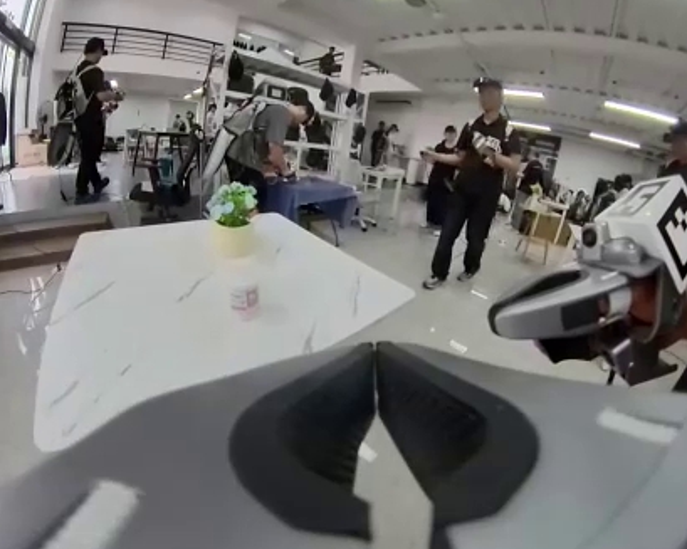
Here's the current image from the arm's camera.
Looking at this photo, what's the depth of the small tub @ (244, 294) (cm)?

43cm

Would you say the point at (165, 381) sits under 50cm away from the camera? Yes or no?

yes

Pick the nearer of the point at (348, 202) and the point at (197, 269).

the point at (197, 269)

Let me know whether the point at (251, 79) is farther from the camera than 100cm. Yes or no?

yes

Depth-wise, which is further back, the point at (178, 296) or the point at (350, 118)?

the point at (350, 118)

Please give distance of the point at (432, 298) from the small tub @ (244, 294). Give it in cm.

184cm

What's the distance from my viewpoint to the point at (432, 298) (cm)?

202cm

How long would a straight line from the point at (350, 118) to the point at (348, 202) be (cm)?

146cm

